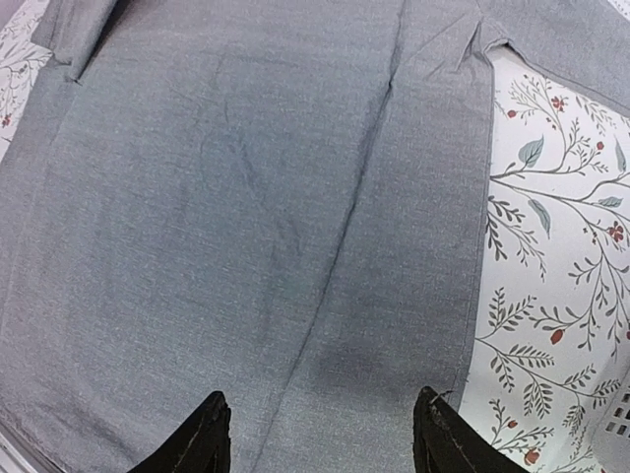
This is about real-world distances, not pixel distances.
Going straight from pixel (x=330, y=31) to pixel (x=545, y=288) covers 234 millimetres.
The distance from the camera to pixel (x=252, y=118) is 210 millimetres.
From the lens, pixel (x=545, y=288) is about 172 millimetres away.
